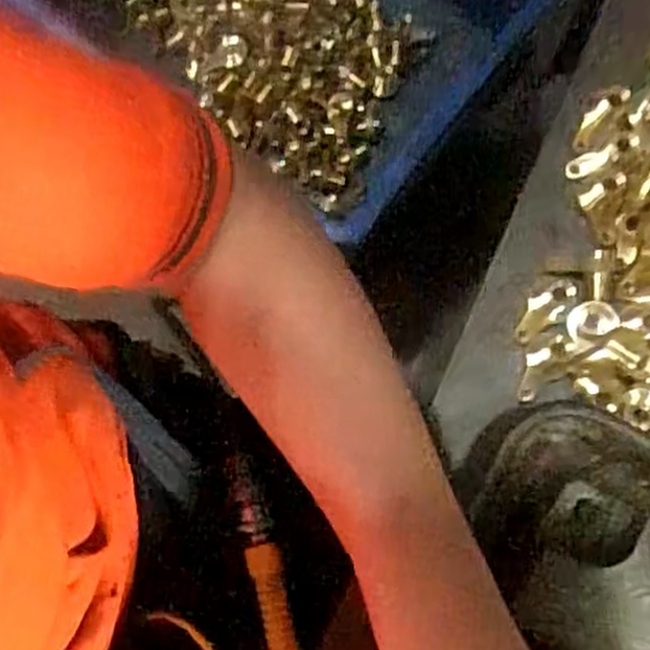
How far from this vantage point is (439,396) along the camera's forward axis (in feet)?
1.50

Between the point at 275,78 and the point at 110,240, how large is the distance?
450mm

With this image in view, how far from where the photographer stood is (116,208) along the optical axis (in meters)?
0.28

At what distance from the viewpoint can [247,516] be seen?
521 mm

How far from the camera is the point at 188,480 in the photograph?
51.5 centimetres

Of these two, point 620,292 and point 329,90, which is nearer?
point 620,292

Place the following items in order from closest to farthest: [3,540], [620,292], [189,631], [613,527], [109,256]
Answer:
[109,256]
[3,540]
[613,527]
[620,292]
[189,631]

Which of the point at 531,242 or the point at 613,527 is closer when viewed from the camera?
the point at 613,527

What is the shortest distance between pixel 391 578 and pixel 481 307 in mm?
203

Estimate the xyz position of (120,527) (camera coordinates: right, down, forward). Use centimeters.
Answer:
(-12.4, 12.3, 48.6)

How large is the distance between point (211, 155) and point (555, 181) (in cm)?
26.2

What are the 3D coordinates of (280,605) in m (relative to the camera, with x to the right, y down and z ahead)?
(-0.028, 0.178, 0.509)

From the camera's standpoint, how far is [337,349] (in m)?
0.31

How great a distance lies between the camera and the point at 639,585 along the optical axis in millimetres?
367

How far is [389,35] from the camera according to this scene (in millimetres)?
750

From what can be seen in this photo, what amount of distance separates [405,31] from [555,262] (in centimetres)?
35.6

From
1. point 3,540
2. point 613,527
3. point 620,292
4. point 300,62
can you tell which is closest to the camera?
point 3,540

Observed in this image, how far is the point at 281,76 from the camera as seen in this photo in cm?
69.4

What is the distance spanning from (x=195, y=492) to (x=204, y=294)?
0.795ft

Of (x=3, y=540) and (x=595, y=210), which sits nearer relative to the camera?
(x=3, y=540)

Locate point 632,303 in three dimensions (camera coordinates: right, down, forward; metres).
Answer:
(0.169, -0.011, 0.456)

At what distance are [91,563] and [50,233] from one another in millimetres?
259

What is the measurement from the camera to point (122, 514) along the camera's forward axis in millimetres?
491
